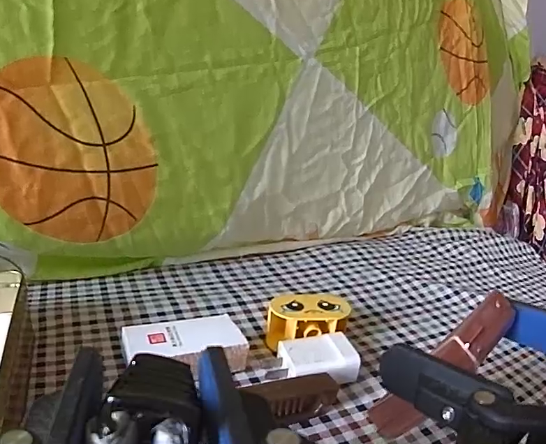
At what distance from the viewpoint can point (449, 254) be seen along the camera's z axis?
50.6cm

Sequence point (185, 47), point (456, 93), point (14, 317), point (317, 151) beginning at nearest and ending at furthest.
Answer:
1. point (14, 317)
2. point (185, 47)
3. point (317, 151)
4. point (456, 93)

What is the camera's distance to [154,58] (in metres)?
0.330

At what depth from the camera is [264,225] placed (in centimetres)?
44.8

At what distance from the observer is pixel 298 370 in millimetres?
256

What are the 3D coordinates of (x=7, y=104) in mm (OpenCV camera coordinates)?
(-196, -95, 271)

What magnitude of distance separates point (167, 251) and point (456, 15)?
0.526 meters

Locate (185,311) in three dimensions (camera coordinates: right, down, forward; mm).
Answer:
(-71, 74, 342)

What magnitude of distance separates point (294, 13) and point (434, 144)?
27.7 centimetres

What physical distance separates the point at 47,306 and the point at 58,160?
0.414 feet

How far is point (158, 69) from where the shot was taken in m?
0.334

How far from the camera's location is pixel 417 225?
0.582 meters

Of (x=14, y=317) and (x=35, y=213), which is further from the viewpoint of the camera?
(x=35, y=213)

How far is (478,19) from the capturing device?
1.841ft

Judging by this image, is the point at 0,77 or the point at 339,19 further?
the point at 339,19

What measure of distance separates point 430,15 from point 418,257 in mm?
318

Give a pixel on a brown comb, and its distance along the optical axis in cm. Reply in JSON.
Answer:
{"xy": [294, 396], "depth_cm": 22.8}

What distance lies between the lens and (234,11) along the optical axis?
359mm

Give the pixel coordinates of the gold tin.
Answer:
[22,313]
